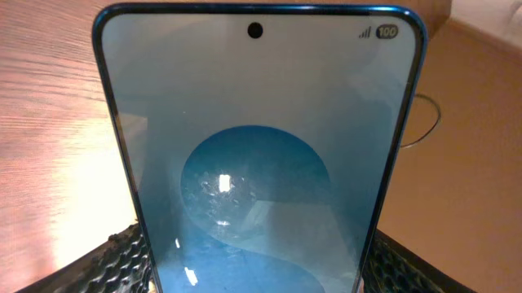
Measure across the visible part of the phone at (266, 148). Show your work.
Actual span ≈ 7.6 cm
Edge pixels: (120, 148), (397, 148)
Span in the image = 397 - 120 = 277 px
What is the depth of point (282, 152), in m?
0.073
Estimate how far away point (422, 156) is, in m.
0.792
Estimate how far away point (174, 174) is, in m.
0.077
